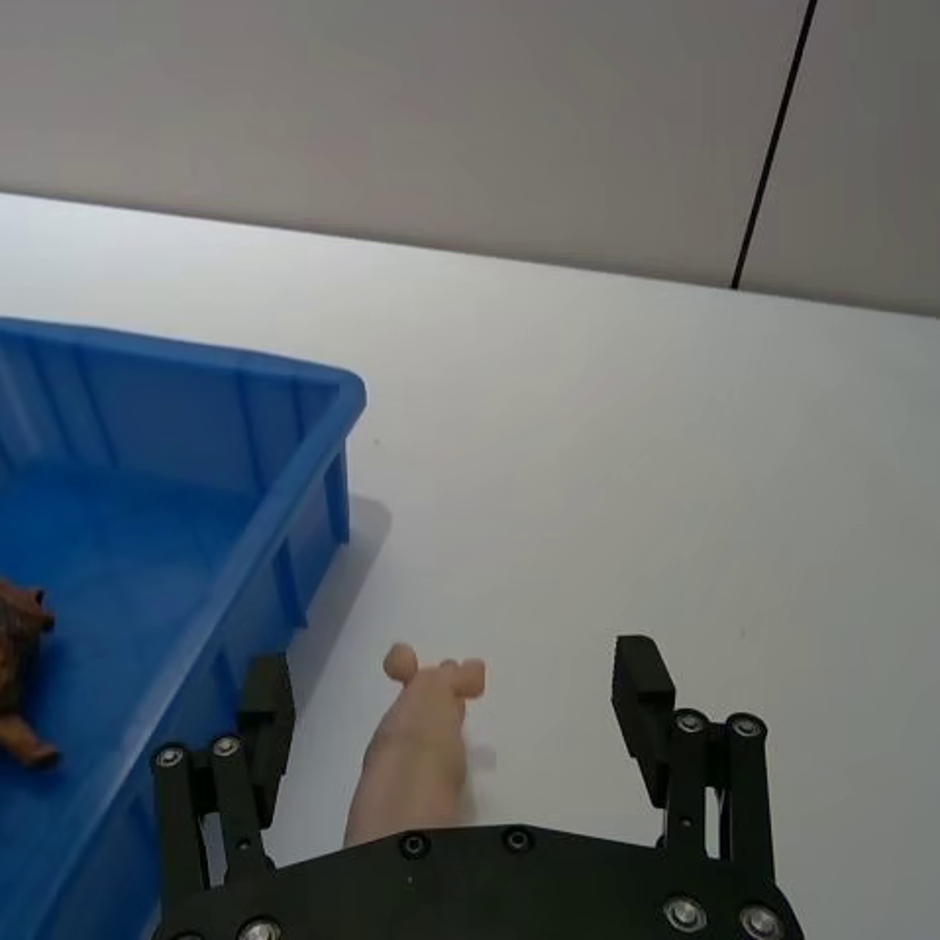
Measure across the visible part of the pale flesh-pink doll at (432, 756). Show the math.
Actual size ≈ 2.7 cm
Edges: (370, 743), (468, 764)
Size in the image = √((468 − 370)² + (764 − 743)²) = 100 px
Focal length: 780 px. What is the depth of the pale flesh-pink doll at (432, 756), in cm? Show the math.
Depth = focal length × actual size / size in the image = 780 × 2.7 / 100 = 21.1 cm
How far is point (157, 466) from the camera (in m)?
0.347
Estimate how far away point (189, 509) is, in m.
0.338
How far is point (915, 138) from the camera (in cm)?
42.6
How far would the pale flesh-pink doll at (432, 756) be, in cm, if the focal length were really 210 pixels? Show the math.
Depth = focal length × actual size / size in the image = 210 × 2.7 / 100 = 5.7 cm
